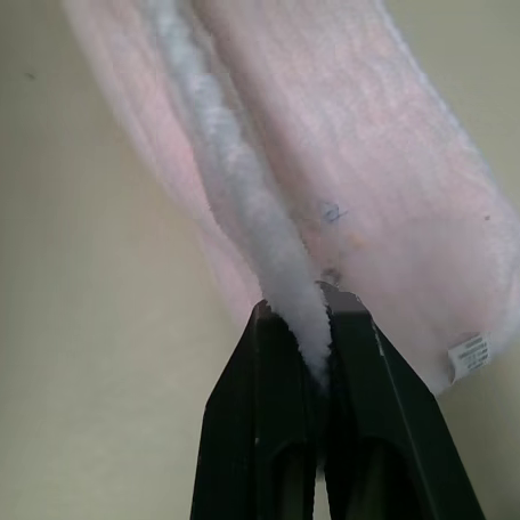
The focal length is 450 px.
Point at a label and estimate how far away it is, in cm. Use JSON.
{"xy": [469, 355], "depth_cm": 17.6}
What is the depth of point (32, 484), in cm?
14.3
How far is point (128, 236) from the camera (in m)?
0.175
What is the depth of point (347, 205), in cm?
17.8
